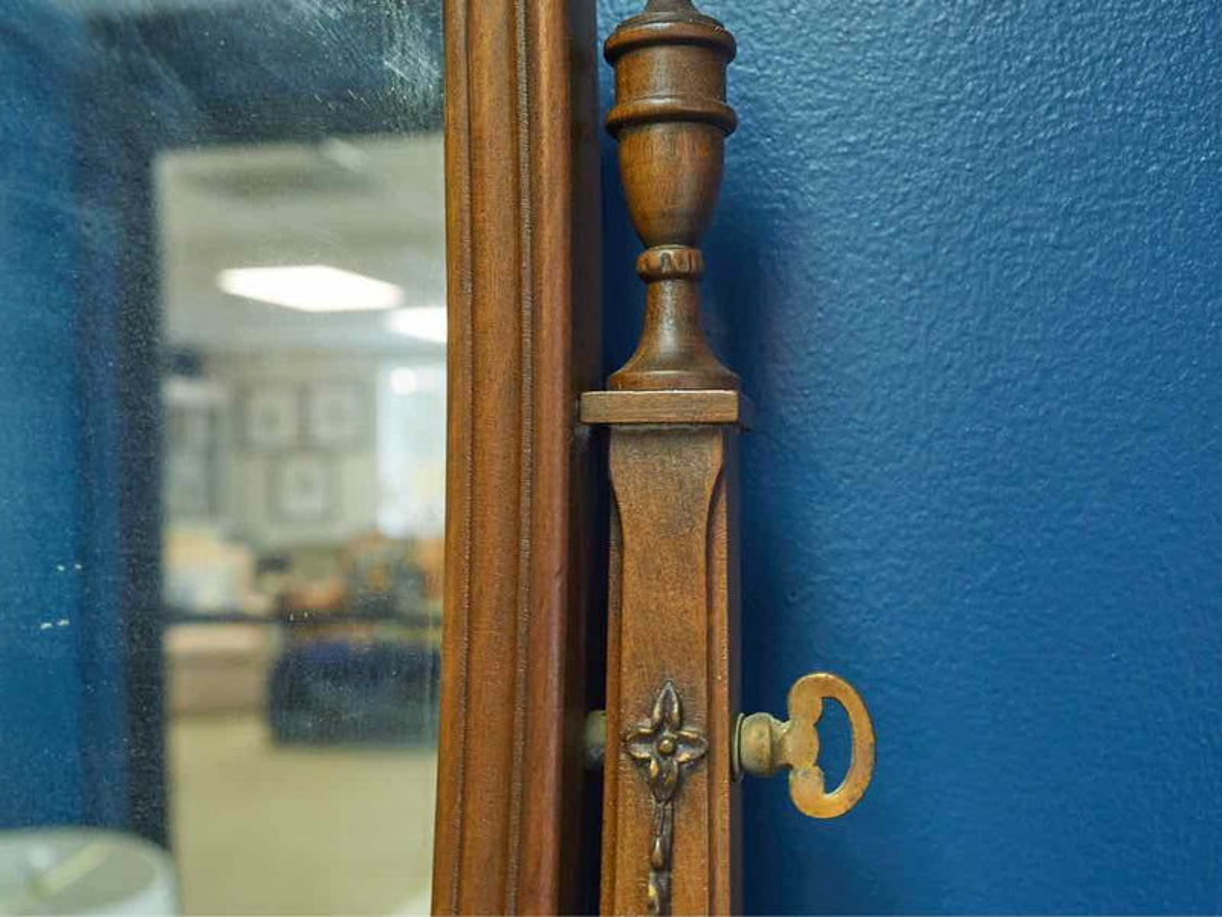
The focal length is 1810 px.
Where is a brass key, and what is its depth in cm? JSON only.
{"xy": [802, 746], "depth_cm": 48.9}
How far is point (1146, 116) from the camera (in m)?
0.533
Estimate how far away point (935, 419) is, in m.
0.541
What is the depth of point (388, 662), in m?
0.522
